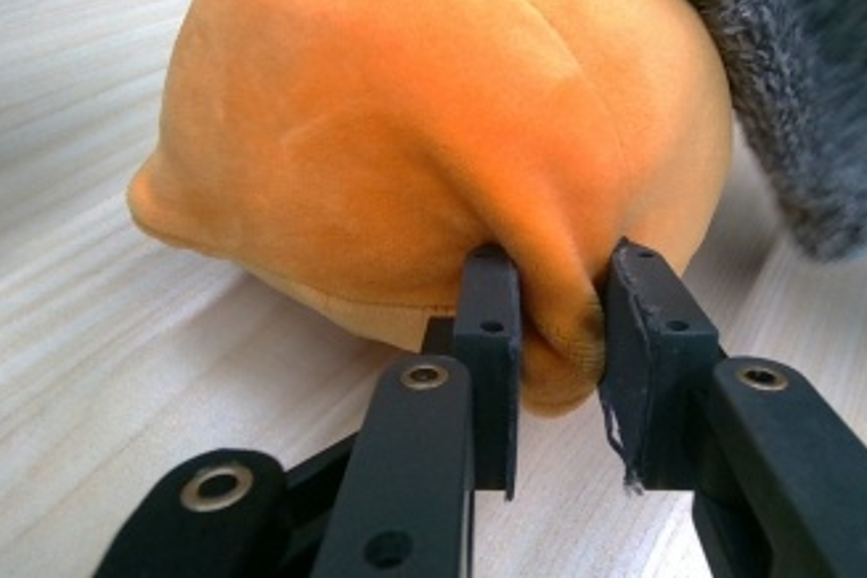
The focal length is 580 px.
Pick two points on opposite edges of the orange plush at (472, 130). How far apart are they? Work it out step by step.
Real span ≈ 10.8 cm
Opposite edges: (191, 7), (703, 232)
Span in the image = √((703 - 191)² + (232 - 7)²) = 559 px
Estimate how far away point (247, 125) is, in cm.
9.3
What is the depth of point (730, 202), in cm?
23.8
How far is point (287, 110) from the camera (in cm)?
9.0
